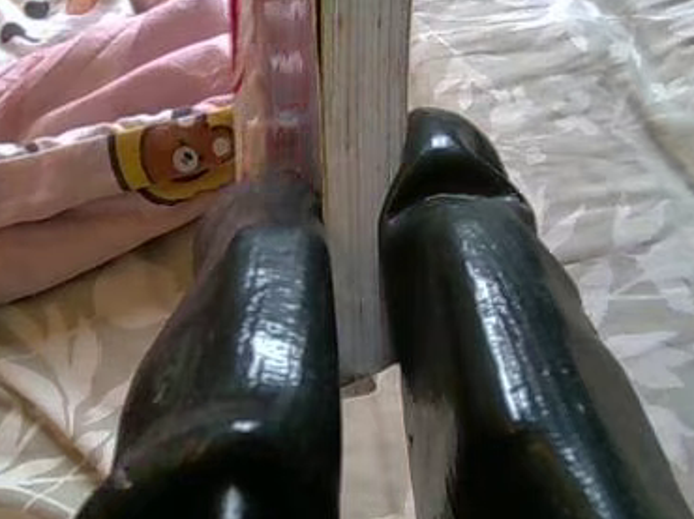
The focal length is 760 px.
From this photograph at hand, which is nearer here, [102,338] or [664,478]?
[664,478]

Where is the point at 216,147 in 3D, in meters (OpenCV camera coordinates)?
(-0.065, -0.055, 0.369)

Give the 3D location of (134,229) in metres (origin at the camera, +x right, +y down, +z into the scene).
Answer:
(-0.107, -0.015, 0.373)

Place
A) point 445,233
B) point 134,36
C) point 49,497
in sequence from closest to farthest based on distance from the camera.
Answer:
point 445,233
point 49,497
point 134,36

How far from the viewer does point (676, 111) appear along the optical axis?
412 mm

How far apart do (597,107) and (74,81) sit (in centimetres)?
28.0

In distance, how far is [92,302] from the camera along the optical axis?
371mm

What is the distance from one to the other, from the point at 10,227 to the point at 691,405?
0.320 meters

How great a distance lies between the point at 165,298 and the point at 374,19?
0.314m

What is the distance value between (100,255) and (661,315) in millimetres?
271

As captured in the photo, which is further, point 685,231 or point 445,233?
point 685,231

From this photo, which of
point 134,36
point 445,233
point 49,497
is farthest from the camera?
point 134,36

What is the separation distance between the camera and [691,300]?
1.145 ft

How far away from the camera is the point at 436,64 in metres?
0.445

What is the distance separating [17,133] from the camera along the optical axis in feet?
1.221

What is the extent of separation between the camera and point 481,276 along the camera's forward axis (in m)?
0.067

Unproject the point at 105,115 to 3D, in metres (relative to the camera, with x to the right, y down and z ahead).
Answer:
(-0.121, -0.072, 0.373)

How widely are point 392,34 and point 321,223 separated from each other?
0.020 meters

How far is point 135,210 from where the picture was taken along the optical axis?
36.9 centimetres

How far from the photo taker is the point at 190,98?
15.05 inches

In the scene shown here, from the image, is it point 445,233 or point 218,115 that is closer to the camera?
point 445,233

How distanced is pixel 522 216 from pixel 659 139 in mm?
363

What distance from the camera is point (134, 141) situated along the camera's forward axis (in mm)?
353
